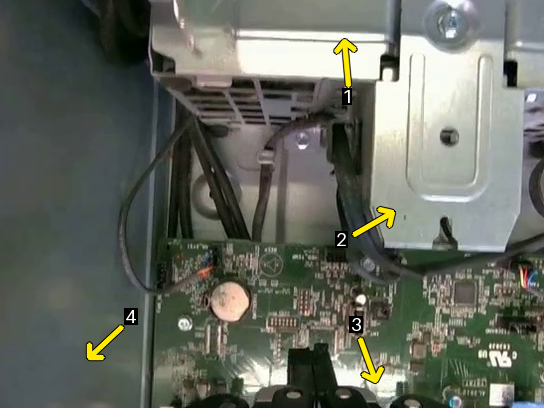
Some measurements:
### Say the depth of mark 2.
approximately 12.3 cm

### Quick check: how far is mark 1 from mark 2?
approximately 5.7 cm

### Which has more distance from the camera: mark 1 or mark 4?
mark 4

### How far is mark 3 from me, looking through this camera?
approximately 20.5 cm

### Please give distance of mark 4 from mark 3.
approximately 13.9 cm

